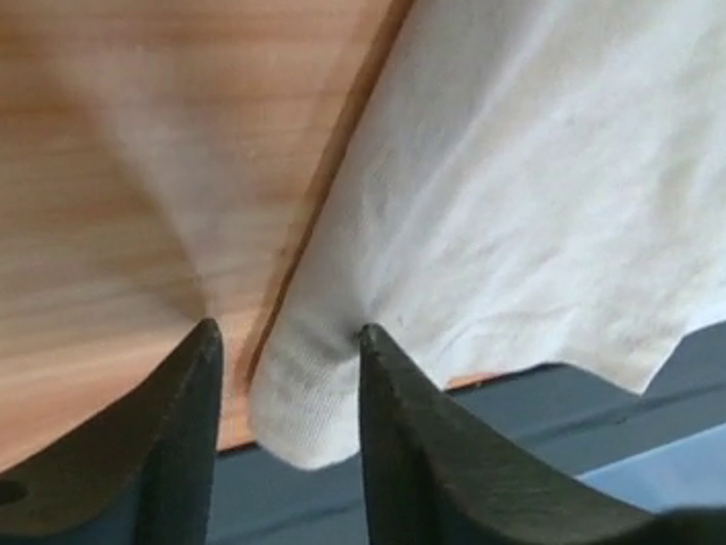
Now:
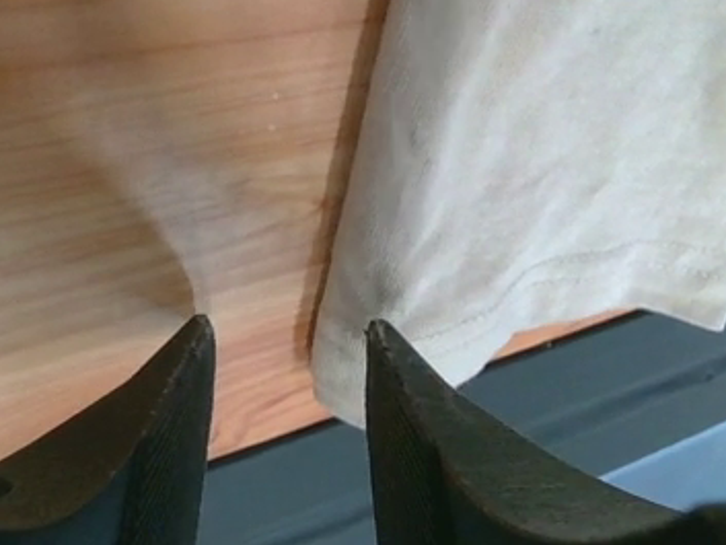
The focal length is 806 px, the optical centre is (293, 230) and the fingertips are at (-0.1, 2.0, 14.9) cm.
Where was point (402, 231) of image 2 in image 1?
[355, 289]
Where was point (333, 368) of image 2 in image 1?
[268, 405]
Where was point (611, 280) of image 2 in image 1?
[547, 338]
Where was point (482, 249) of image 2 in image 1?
[431, 309]
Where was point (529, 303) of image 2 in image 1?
[467, 354]
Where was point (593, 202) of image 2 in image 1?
[541, 269]
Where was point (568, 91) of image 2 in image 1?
[535, 172]
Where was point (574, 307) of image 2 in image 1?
[509, 359]
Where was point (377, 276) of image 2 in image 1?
[329, 323]
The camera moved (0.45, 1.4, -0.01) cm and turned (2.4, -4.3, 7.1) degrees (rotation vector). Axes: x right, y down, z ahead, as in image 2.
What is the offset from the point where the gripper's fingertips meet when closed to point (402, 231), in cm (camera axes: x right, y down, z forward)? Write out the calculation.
Same point in image 1: (355, 289)
Lens distortion: small
Without the rotation = (355, 289) rotated by (-2.4, 4.3, -7.1) degrees = (426, 312)
Shift in y = 312 - 231 = 81 px
Pixels from centre = 312 - 230 = 82 px
Depth = (focal length · move down - pixels from centre · move ahead) / shift = (806 · 1.4 - 82 · (-0.01)) / 81 = (1128.4 - (-0.82)) / 81 = 1129.22 / 81 = 13.9 cm
Right of the camera = (x - centre x) · depth / focal length = (402 - 293) · 13.9 / 806 = 1.9 cm
Down from the camera = (y - centre y) · depth / focal length = (231 - 230) · 13.9 / 806 = 0.0 cm
From the fingertips = (right, down, depth) - fingertips = (1.9, 0.0, 13.9) - (-0.1, 2.0, 14.9) = (2.0, -2.0, -1.0) cm
Between the fingers? no
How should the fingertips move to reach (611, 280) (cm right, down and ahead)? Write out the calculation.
Same point in image 1: (547, 338)
Lens distortion: small
Without the rotation = (547, 338) rotated by (-2.4, 4.3, -7.1) degrees = (631, 339)
Shift in y = 339 - 280 = 59 px
Pixels from centre = 339 - 230 = 109 px
Depth = (focal length · move down - pixels from centre · move ahead) / shift = (806 · 1.4 - 109 · (-0.01)) / 59 = (1128.4 - (-1.09)) / 59 = 1129.49 / 59 = 19.1 cm
Right of the camera = (x - centre x) · depth / focal length = (611 - 293) · 19.1 / 806 = 7.5 cm
Down from the camera = (y - centre y) · depth / focal length = (280 - 230) · 19.1 / 806 = 1.2 cm
From the fingertips = (right, down, depth) - fingertips = (7.5, 1.2, 19.1) - (-0.1, 2.0, 14.9) = (7.6, -0.8, 4.2) cm
Between the fingers? no
